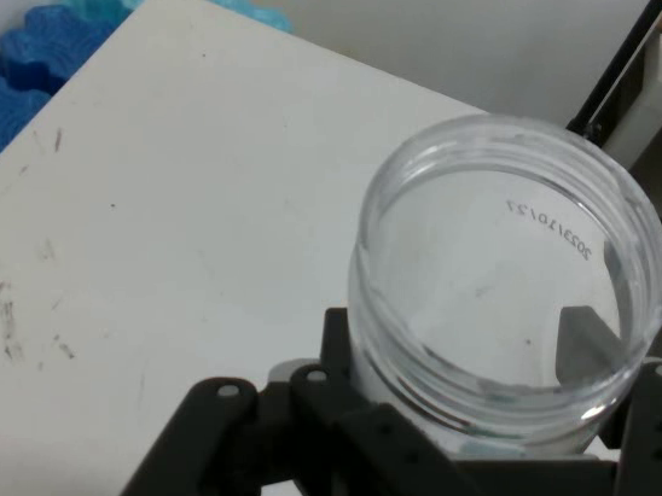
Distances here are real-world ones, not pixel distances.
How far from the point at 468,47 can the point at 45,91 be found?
67.4 centimetres

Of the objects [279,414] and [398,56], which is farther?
[398,56]

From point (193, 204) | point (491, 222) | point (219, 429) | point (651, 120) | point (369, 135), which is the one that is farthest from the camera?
point (651, 120)

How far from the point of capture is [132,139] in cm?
70.3

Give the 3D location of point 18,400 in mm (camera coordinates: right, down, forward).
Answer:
(-221, 108, 523)

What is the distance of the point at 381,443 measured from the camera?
0.110 meters

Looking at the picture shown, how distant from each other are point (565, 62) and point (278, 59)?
562mm

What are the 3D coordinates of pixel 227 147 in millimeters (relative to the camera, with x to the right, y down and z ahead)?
(-102, -99, 724)

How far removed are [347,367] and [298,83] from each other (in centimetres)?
69.0

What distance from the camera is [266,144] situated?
0.741 metres

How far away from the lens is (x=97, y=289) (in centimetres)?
59.3

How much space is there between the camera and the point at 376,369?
5.96 inches

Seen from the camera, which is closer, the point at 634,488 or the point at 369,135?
the point at 634,488

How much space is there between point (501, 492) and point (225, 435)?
1.84 inches

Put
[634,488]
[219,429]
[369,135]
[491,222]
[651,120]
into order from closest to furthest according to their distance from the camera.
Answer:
[634,488]
[219,429]
[491,222]
[369,135]
[651,120]

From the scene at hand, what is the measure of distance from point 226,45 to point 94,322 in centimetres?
38.5

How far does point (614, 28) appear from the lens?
3.654 feet

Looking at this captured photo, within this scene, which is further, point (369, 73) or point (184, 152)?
point (369, 73)

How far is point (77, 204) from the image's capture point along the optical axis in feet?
2.105

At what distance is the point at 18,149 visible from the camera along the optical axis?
0.666m

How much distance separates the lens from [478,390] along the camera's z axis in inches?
5.47

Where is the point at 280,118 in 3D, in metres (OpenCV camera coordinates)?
(-0.052, -0.136, 0.769)

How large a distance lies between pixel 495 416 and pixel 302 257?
1.717ft
